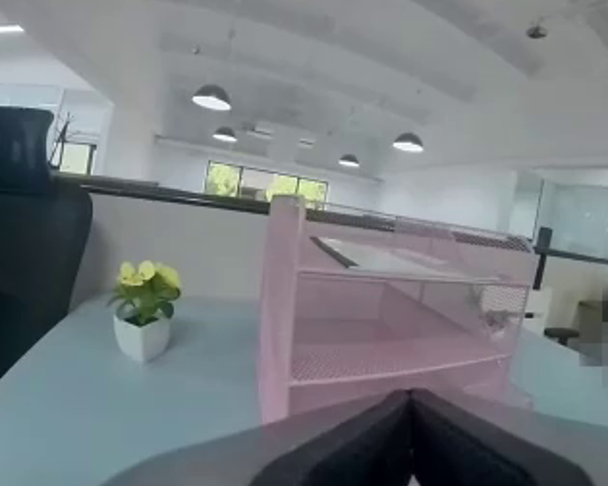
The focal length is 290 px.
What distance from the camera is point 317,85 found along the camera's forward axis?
456.6 cm

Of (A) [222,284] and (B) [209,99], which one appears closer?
(A) [222,284]

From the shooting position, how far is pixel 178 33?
12.838 ft

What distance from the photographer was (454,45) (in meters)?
2.978

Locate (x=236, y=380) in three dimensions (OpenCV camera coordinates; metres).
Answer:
(-0.113, 0.211, 0.449)

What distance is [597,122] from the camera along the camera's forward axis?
7.091 ft

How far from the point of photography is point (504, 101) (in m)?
3.370

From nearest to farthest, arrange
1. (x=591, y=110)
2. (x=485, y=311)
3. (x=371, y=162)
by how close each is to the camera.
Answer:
(x=485, y=311) < (x=591, y=110) < (x=371, y=162)

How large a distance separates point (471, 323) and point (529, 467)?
0.981 feet

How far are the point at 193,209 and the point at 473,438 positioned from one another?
79.7 centimetres

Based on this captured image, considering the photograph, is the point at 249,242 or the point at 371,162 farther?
the point at 371,162

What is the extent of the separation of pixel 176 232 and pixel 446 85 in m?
4.582

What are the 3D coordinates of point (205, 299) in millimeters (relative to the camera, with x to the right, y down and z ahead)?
(-262, 147, 792)

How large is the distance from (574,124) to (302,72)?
4.177 meters

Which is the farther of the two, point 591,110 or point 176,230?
point 591,110

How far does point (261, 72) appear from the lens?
176.01 inches

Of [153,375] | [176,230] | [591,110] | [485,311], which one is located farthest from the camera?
[591,110]

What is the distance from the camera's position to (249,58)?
14.368 feet

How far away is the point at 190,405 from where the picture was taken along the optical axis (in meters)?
0.374

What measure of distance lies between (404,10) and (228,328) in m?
3.814

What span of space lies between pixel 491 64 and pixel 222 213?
4.179m

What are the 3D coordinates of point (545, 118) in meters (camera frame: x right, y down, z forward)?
(3.115, -1.755, 2.816)

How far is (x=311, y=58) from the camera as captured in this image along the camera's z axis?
4172mm
